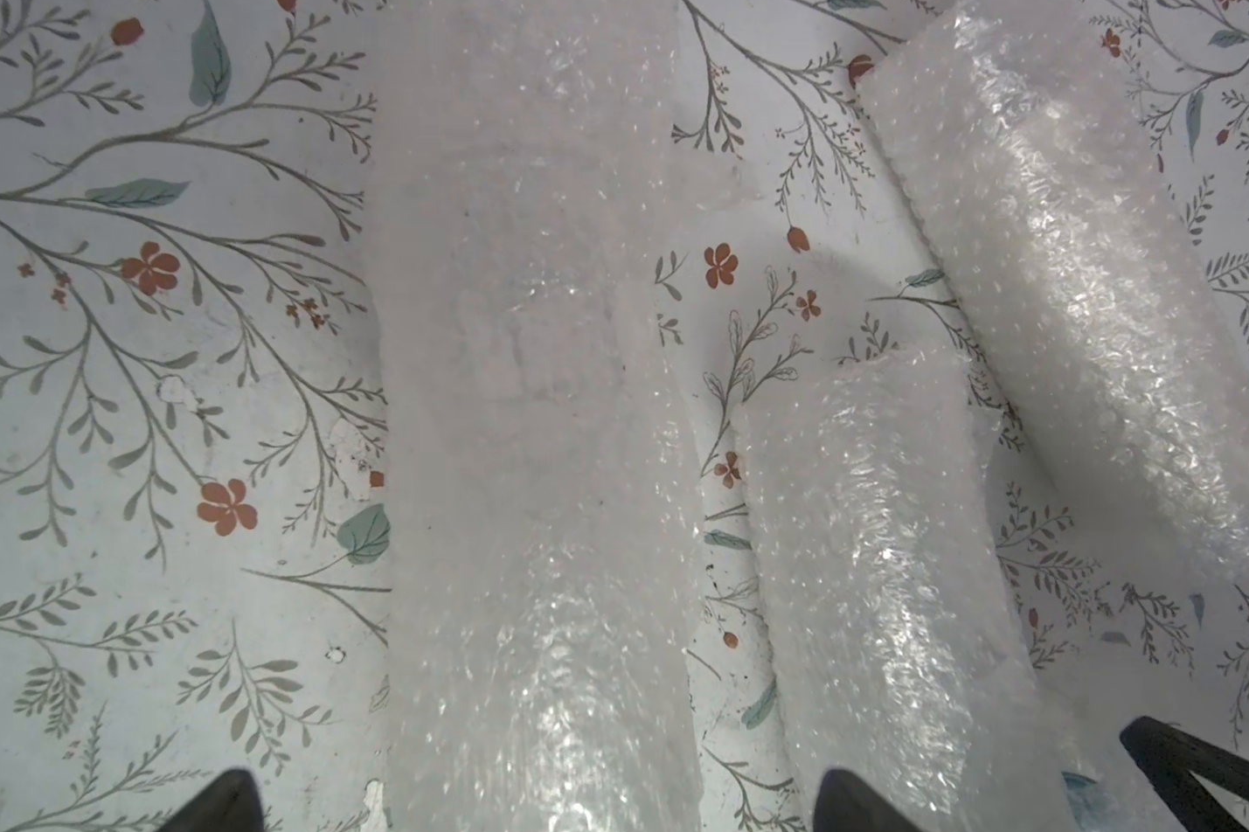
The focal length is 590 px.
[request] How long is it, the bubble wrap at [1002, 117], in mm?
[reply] around 245 millimetres
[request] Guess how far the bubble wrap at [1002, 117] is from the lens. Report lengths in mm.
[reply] around 217 millimetres
